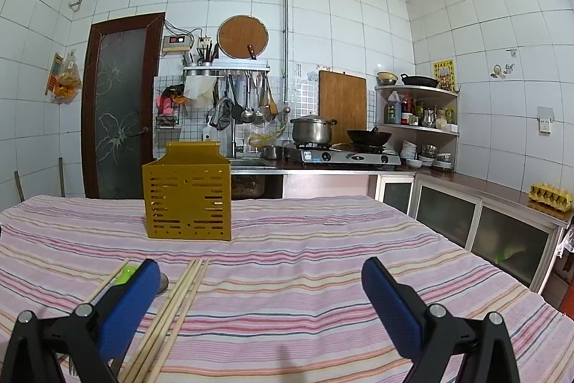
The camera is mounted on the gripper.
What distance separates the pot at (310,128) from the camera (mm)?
1359 mm

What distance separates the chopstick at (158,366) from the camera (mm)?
148 mm

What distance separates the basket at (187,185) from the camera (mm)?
387 mm

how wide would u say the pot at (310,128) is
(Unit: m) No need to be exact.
0.16 m

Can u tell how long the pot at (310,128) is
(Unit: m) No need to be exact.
0.23 m

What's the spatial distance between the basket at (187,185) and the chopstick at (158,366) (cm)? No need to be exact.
28 cm

